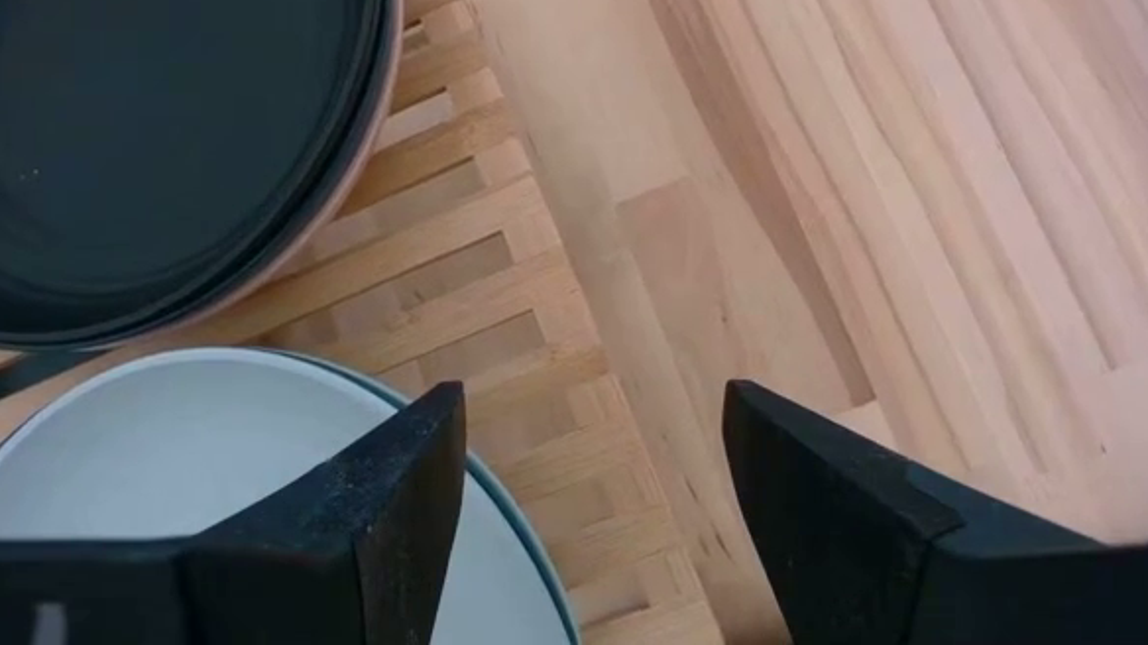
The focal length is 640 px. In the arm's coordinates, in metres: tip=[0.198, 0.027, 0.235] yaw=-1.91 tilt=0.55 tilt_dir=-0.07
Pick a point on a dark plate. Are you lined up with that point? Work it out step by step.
Dark plate: pixel (146, 63)
Going straight down, the gripper lands at: (622, 404)
Error right in the picture ≈ -0.151 m
Error up in the picture ≈ 0.108 m
Picture right, in the arm's axes = (cos(yaw), sin(yaw)) = (cos(-1.91), sin(-1.91)) = (-0.333, -0.943)
Picture up, in the arm's axes = (-sin(yaw), cos(yaw)) = (0.943, -0.333)
Move = error right × picture right + error up × picture up = -0.151 × (-0.333, -0.943) + 0.108 × (0.943, -0.333) = (0.152, 0.106) m
New position = tip + move = (0.198, 0.027) + (0.152, 0.106) = (0.350, 0.133) m
Distance to move = √(0.152² + 0.106²) = 0.185 m
Lined up (within 0.02 m)? 0.185 ≥ 0.02, so no
